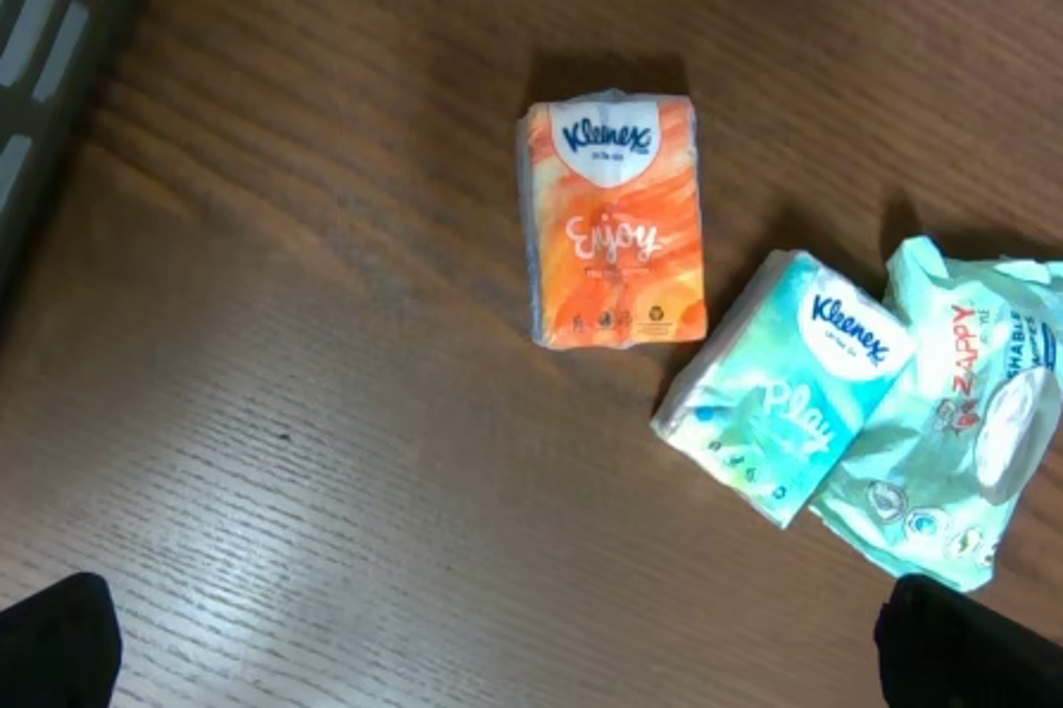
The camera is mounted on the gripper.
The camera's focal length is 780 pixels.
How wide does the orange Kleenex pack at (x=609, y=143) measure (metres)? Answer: My estimate is 0.053 metres.
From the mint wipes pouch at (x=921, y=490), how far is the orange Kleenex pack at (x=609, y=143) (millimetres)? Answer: They're about 150 millimetres apart.
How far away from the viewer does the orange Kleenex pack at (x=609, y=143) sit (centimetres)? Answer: 23.0 centimetres from the camera.
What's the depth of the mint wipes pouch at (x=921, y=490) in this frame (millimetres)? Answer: I'd estimate 248 millimetres.
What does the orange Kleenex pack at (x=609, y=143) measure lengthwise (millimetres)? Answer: Roughly 75 millimetres.
